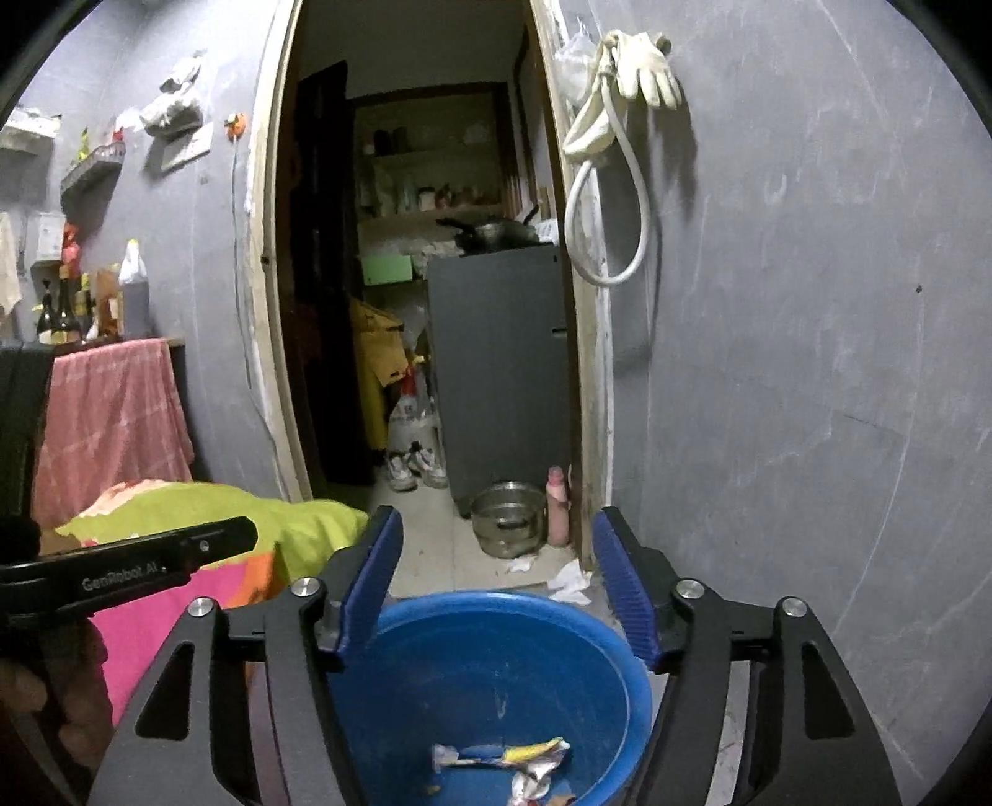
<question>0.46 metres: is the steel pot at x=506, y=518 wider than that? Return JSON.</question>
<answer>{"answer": false}</answer>
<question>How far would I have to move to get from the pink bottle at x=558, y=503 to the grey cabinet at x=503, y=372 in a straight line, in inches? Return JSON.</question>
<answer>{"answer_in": 16.1}</answer>
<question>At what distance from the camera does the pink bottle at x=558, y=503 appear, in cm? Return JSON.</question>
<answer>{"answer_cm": 101.4}</answer>
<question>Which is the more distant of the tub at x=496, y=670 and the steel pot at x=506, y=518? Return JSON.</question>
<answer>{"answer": "steel pot"}</answer>
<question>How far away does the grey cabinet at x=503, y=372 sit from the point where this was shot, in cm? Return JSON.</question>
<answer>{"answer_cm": 112.4}</answer>
